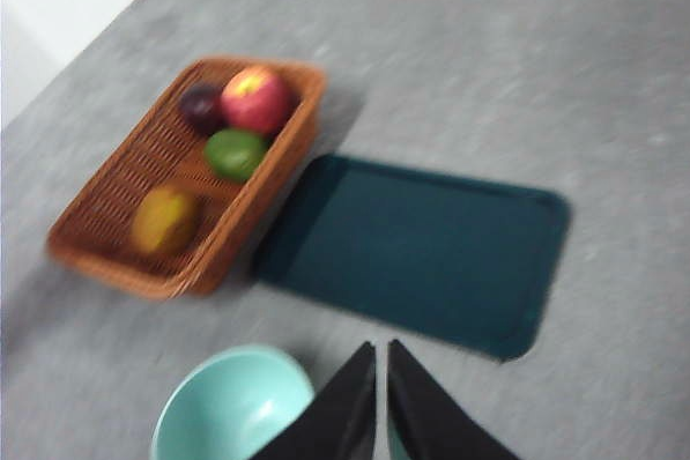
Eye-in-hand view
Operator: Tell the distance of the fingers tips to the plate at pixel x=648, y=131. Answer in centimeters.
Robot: 45 centimeters.
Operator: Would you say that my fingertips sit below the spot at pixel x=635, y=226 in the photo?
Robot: Yes.
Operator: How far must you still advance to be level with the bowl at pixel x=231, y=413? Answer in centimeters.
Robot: 23 centimeters.
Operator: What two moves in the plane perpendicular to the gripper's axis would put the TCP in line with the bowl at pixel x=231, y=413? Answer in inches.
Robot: 5 inches to the left, 8 inches down.
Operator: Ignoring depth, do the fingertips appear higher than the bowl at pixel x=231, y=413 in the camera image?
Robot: Yes.
